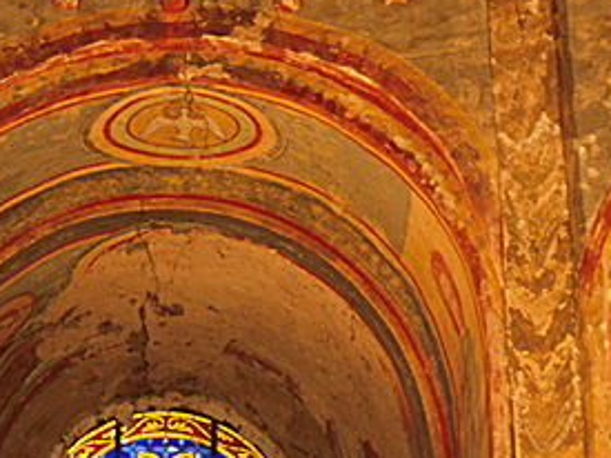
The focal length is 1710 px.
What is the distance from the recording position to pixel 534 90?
31.4 ft

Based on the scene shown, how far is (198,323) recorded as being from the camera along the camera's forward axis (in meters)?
12.9

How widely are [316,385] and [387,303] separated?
191 centimetres

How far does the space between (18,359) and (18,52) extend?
127 inches

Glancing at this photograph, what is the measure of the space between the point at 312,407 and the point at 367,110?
12.4 feet

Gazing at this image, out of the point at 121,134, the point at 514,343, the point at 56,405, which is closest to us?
the point at 514,343

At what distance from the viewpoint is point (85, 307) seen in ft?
40.7

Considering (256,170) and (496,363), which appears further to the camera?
(256,170)

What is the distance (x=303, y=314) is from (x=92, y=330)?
1.71 meters

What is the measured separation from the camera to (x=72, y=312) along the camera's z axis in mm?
12349

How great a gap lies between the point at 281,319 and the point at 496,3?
341 centimetres

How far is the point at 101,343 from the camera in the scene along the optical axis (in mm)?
13006

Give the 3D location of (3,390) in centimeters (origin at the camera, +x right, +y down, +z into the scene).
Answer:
(-220, 117, 1234)

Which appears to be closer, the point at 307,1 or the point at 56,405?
the point at 307,1

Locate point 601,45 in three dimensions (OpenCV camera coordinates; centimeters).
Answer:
(161, -100, 957)

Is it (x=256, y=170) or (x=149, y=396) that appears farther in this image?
(x=149, y=396)

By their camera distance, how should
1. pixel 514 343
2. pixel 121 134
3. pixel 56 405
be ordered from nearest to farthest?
pixel 514 343
pixel 121 134
pixel 56 405

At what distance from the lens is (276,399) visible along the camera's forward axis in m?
13.4

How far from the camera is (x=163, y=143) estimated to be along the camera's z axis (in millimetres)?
10875

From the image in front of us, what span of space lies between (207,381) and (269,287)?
192cm

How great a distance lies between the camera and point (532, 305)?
9.08m

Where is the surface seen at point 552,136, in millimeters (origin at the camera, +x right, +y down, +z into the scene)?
(1330, -496, 9441)

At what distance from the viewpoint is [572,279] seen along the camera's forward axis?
910 cm
